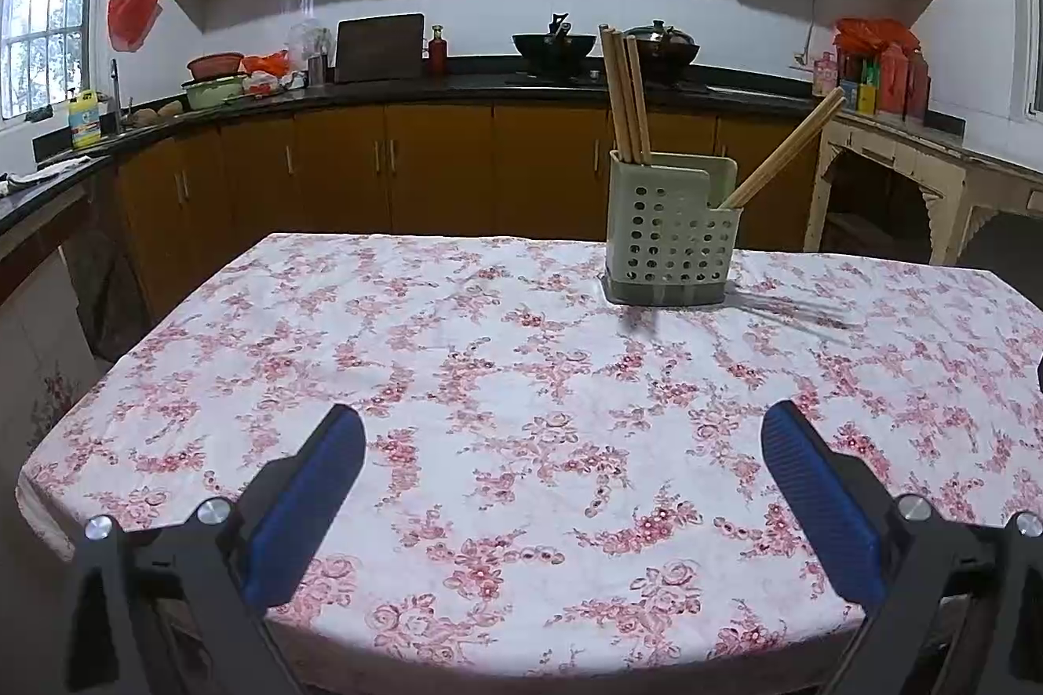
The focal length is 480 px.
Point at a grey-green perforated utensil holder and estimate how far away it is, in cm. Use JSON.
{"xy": [669, 233], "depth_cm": 45.1}
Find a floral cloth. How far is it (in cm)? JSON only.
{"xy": [564, 526], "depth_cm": 24.6}
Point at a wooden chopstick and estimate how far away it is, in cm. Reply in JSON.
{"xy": [830, 105], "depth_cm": 37.8}
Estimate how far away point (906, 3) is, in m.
1.670
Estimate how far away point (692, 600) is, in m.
0.201
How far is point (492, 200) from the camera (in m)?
1.645
